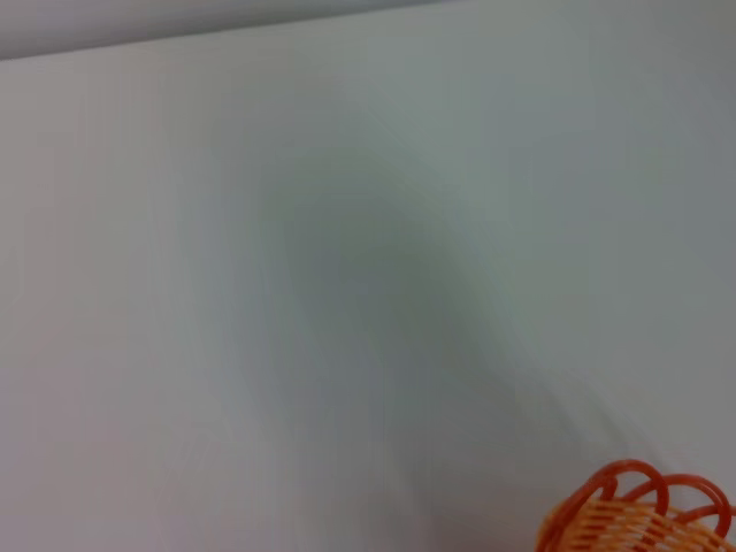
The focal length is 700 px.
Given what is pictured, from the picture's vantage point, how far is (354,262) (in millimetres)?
332

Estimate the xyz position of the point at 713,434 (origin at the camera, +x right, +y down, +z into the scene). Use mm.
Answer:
(172, 76, 346)

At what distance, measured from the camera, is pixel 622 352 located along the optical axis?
355 mm

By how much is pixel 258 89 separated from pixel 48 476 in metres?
0.215

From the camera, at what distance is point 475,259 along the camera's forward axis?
357mm

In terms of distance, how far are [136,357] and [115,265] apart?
0.043 meters

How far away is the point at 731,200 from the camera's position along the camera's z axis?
0.443 m

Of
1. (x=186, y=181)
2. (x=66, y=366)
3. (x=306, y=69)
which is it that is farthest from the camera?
(x=306, y=69)

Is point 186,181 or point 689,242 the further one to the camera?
point 689,242

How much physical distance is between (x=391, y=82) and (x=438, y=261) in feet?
0.390

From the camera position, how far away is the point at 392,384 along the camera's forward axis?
30.6cm

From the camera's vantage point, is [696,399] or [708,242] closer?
[696,399]

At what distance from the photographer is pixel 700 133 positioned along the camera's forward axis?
46.8cm

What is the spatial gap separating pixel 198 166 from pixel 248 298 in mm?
73

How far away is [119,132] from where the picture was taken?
32.8 cm

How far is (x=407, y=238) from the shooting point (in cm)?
34.9

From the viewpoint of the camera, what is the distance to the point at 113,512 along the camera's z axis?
0.248 metres

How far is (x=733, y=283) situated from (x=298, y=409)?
27.2cm

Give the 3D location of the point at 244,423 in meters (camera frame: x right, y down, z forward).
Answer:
(-0.046, 0.057, 0.277)

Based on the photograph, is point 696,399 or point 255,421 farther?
point 696,399

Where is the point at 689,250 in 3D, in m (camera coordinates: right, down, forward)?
(0.190, -0.017, 0.408)

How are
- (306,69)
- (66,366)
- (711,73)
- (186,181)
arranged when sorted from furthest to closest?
1. (711,73)
2. (306,69)
3. (186,181)
4. (66,366)

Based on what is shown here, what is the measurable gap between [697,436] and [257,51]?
0.980 feet
